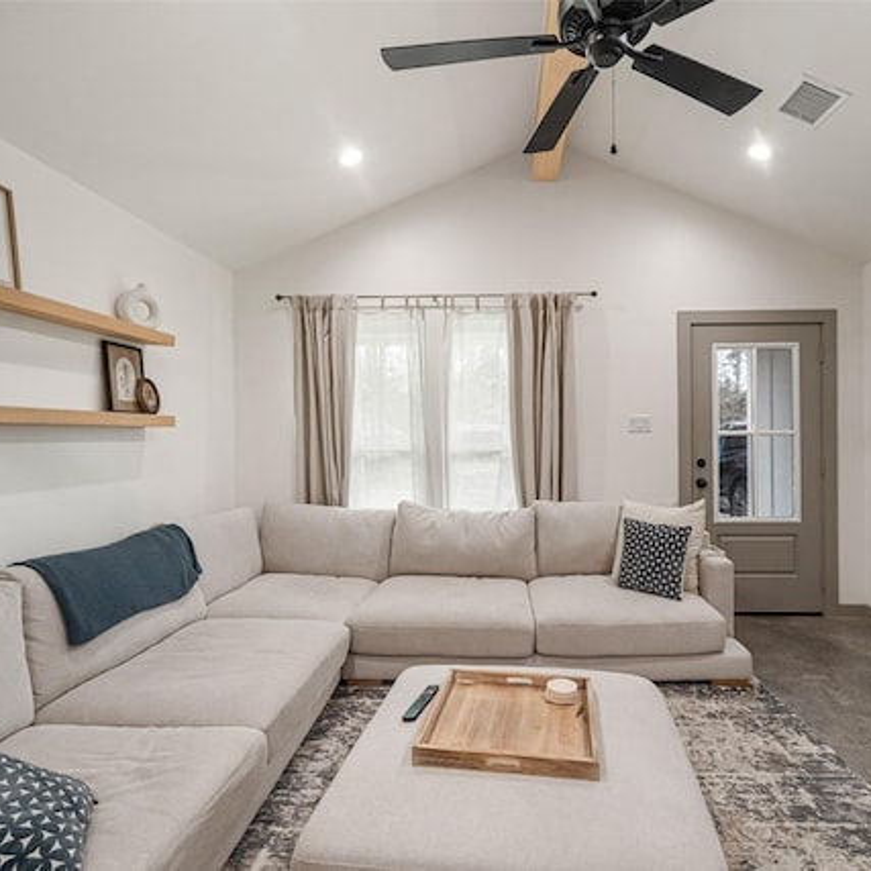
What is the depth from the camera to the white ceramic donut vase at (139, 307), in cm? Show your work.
Opposite edges: (113, 308), (159, 308)
Physical span parallel to the image plane ≈ 23.9 cm
Apparent span = 159 - 113 = 46 px
Focal length ≈ 550 px
Distance = focal length · physical span / apparent span = 550 · 23.9 / 46 = 285.8 cm
